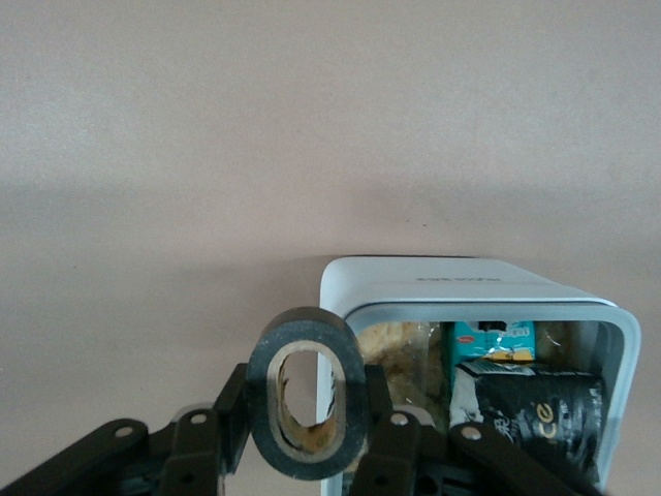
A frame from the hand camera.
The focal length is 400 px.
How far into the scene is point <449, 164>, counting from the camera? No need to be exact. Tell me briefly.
About 284 mm from the camera.

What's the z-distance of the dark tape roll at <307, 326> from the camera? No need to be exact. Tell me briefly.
About 135 mm.

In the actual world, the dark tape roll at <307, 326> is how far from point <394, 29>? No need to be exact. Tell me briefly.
approx 219 mm

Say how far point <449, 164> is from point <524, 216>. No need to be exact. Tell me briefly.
Looks like 71 mm.

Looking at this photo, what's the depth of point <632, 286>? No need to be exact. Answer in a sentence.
Point <632, 286> sits about 320 mm away.

